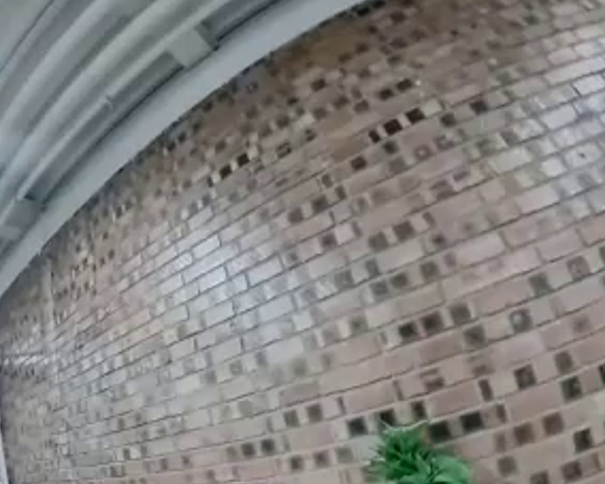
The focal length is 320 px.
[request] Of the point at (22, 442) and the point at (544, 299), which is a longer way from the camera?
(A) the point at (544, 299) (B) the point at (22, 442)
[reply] (B)
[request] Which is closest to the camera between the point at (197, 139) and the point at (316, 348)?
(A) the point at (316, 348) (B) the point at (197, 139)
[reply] (A)
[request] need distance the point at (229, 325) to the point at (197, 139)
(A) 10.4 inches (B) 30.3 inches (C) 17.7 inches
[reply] (B)
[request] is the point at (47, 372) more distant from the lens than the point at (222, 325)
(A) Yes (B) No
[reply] (A)
